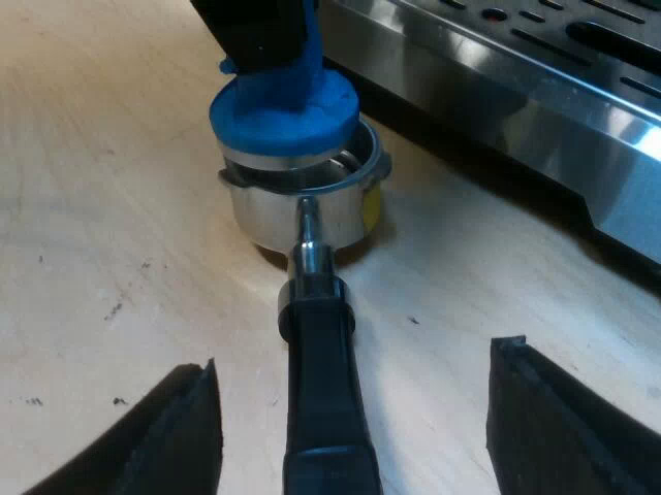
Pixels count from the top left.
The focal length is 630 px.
### Report the depth value at the blue tamper near [283, 112]. In centimeters, please. Reply in plain English.
Estimated at 20.3 cm.

### Tell me how far it is between the blue tamper near [283, 112] and the spot at [342, 366]. In centimeters, please. Reply in plain English.
The distance is about 8.3 cm.

### Given the spot at [359, 176] and the spot at [342, 423], return the one closer to the camera. Reply in plain English.
The spot at [342, 423] is closer to the camera.

### How far does the spot at [342, 366] lie from the point of view of this shot, in centimeters? Reply in plain English.
19.0 cm.

### Measure how far the spot at [325, 219] and the spot at [450, 284] are from each other. In centimeters, please. Reply in plain English.
I get 5.8 cm.

